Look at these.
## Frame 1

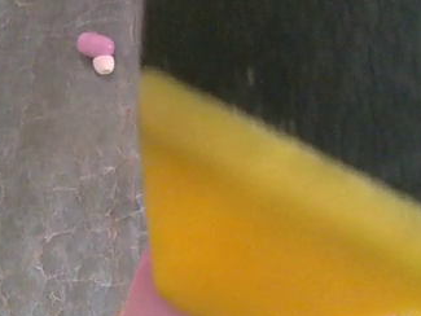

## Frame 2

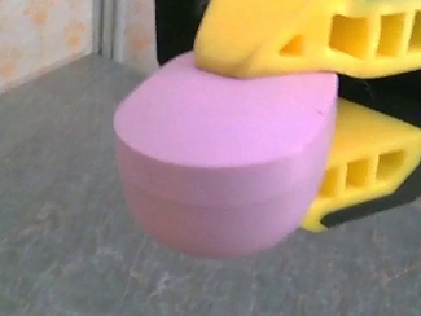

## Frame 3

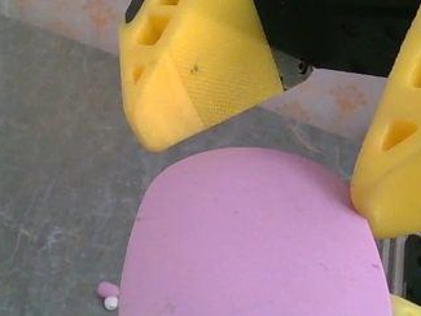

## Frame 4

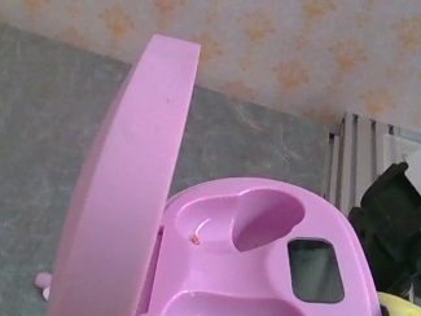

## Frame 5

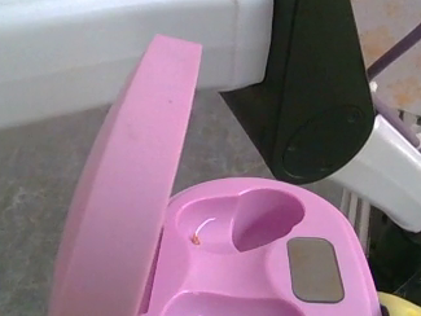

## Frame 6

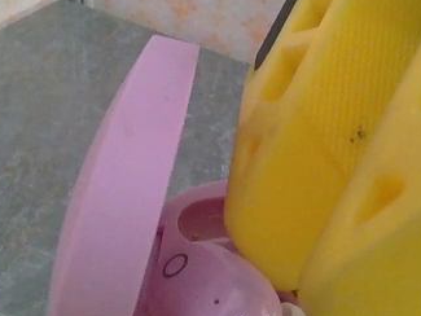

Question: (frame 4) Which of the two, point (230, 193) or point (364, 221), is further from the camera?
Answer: Point (364, 221)

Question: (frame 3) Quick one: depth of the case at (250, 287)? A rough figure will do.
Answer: About 71 millimeters

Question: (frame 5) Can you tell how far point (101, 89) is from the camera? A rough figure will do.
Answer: About 210 millimeters

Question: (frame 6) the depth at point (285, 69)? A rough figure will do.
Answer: About 84 millimeters

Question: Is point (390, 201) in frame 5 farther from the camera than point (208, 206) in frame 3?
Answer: Yes

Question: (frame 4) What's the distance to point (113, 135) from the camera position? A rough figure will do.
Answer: About 64 millimeters

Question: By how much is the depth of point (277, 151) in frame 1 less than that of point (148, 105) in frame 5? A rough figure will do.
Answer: 27 millimeters

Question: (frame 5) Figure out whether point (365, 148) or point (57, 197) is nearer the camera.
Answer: Point (365, 148)

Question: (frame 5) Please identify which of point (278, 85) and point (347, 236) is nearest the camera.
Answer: Point (347, 236)

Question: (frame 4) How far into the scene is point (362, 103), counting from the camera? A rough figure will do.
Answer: About 786 millimeters

